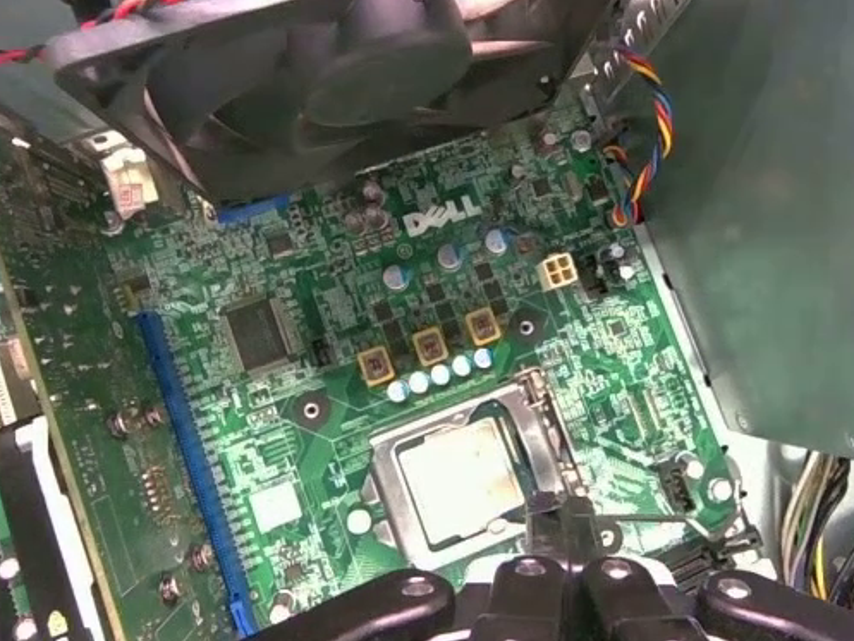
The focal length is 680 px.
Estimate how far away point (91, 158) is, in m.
0.194
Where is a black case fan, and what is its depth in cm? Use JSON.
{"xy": [341, 19], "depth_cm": 12.1}
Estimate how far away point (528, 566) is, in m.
0.112
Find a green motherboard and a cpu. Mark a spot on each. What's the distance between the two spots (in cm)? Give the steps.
Green motherboard: pixel (315, 399), depth: about 21.9 cm
Cpu: pixel (461, 480), depth: about 21.7 cm
Difference in the image plane: about 5.4 cm
Depth difference = 21.9 - 21.7 = 0.2 cm
Straight-line distance = sqrt(difference in the image plane^2 + depth difference^2) = sqrt(5.4^2 + 0.2^2) = 5.4 cm
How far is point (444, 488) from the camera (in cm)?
21.6
